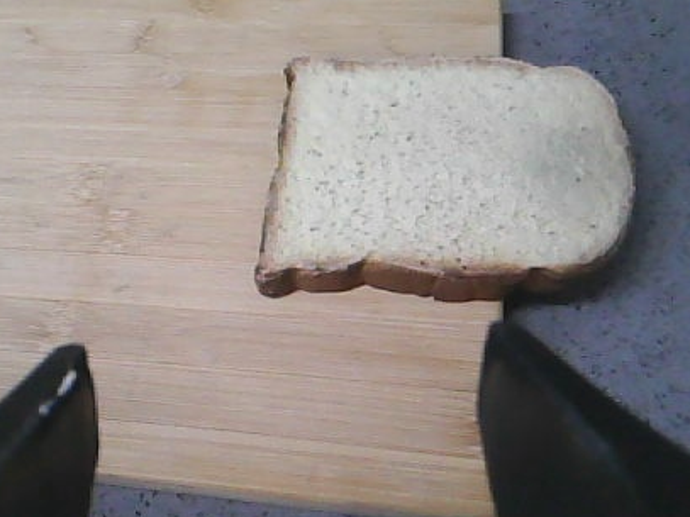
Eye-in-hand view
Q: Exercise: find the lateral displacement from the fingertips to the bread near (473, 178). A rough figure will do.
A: right by 7 cm
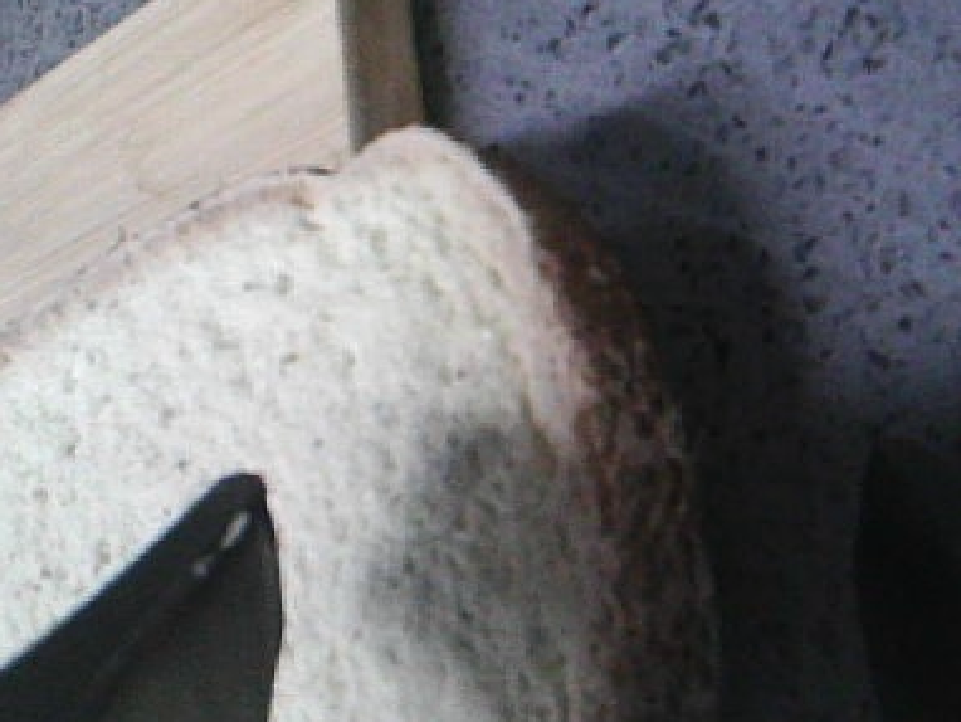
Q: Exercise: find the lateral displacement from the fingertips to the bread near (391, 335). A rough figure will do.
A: left by 2 cm
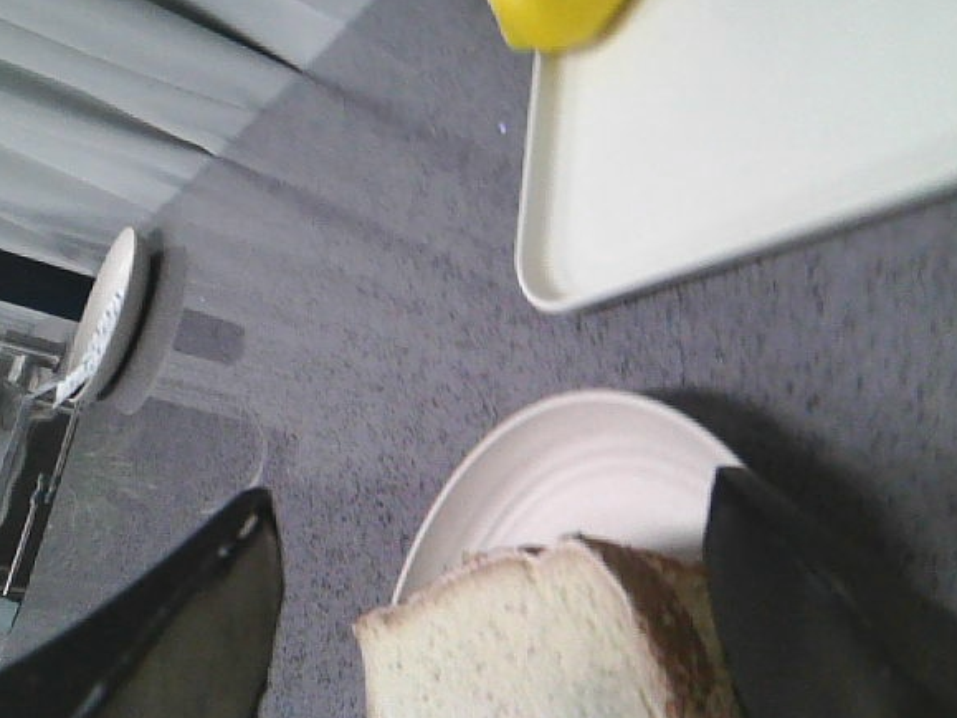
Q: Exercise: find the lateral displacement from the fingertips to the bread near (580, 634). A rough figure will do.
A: right by 2 cm
